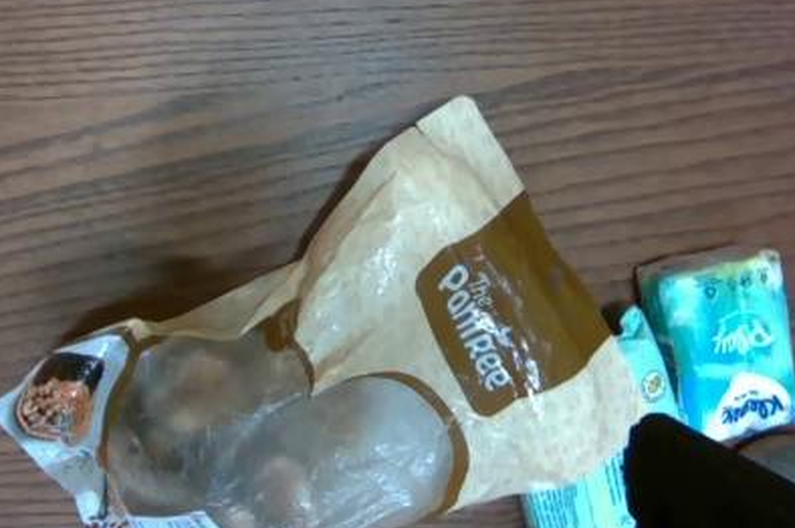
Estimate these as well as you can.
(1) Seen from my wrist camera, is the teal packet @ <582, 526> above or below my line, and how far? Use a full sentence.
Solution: The end-effector-frame vertical offset from the gripper line to the teal packet @ <582, 526> comes out to 162 millimetres down.
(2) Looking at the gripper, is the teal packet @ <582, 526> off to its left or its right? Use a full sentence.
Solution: To grasp the teal packet @ <582, 526>, the jaws have to slide right.
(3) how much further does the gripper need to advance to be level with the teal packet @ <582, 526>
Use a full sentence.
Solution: The along-axis distance from the fingertips to the teal packet @ <582, 526> works out to 118 millimetres.
